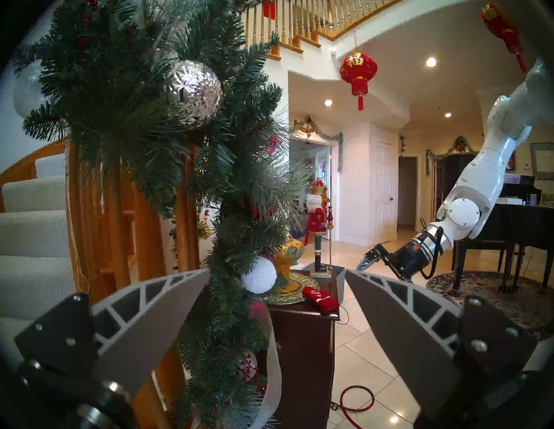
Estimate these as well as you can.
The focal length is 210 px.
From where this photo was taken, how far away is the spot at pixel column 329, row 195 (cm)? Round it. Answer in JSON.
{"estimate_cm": 432}
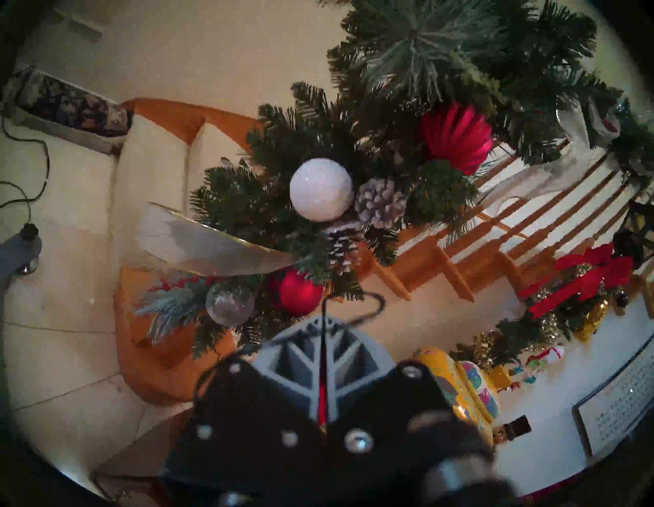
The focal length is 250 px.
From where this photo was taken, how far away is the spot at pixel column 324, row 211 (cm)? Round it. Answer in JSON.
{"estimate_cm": 26}
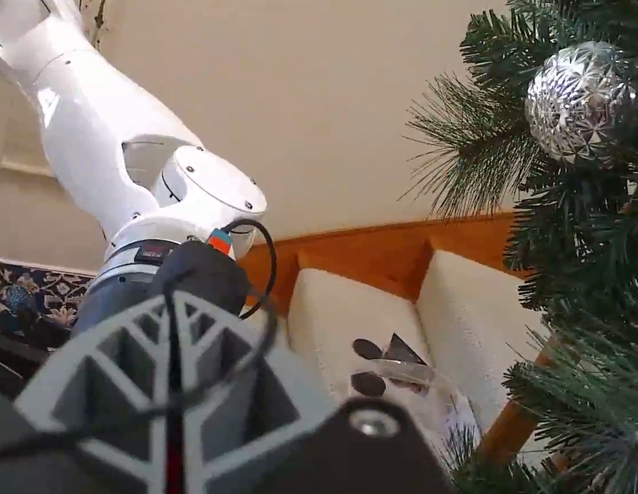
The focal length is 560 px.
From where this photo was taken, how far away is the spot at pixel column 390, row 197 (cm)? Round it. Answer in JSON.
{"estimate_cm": 184}
